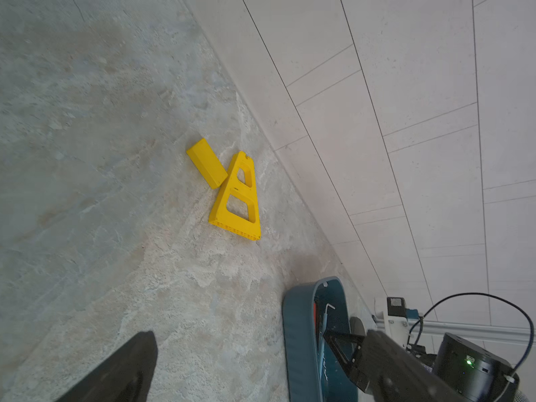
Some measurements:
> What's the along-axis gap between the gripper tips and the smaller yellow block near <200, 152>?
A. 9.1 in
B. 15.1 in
A
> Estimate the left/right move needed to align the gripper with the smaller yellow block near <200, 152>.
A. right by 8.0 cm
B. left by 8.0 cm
B
